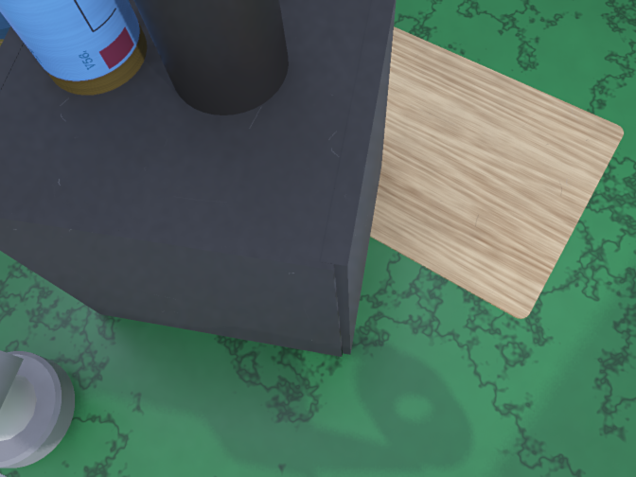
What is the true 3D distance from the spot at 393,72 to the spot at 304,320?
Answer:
Close to 36.9 centimetres.
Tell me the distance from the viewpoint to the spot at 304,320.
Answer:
I'd say 43.8 centimetres.
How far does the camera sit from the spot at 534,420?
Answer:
51.6 centimetres, roughly.
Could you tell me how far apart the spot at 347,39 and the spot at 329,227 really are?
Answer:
I'd say 14.0 centimetres.
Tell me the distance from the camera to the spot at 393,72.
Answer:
Close to 67.5 centimetres.
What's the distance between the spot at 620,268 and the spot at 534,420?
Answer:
Estimated: 18.1 centimetres.
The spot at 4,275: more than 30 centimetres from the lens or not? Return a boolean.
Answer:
true
